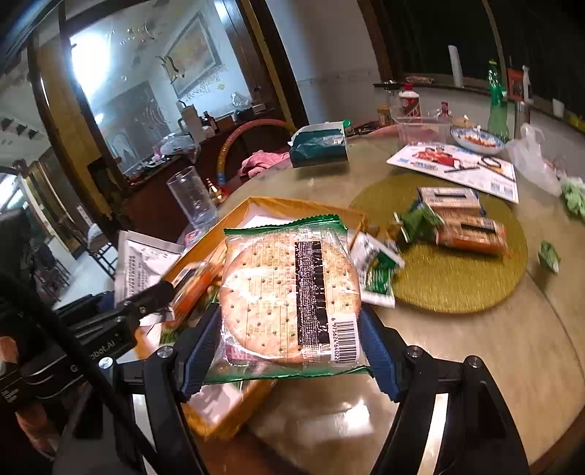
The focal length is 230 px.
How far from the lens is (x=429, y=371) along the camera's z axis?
0.192 feet

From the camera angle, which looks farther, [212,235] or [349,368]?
[212,235]

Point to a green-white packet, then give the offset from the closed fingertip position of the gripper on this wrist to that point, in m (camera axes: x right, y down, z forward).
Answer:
(380, 270), offset (0.101, -0.010, 0.109)

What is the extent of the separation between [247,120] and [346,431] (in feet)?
5.29

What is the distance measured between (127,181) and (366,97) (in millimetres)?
1715

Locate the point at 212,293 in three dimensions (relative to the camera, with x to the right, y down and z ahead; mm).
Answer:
(-100, 60, 277)

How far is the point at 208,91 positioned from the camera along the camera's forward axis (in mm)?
1185

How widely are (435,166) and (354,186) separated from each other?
0.643ft

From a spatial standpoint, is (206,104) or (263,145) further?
(263,145)

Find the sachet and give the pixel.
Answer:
(140, 263)

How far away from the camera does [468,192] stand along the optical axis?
28.0 cm

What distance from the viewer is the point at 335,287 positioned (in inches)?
4.22

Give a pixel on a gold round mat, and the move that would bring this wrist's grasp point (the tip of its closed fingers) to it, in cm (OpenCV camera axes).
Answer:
[457,270], offset (21.2, -0.7, 9.9)

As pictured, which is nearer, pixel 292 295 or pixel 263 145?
pixel 292 295

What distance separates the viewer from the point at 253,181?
639mm

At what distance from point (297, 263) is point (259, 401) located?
0.491ft

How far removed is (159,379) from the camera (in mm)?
56

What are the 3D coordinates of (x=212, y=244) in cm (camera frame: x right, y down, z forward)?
(-12.9, -0.4, 36.5)

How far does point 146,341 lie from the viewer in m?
0.26

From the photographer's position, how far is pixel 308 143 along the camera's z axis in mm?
499
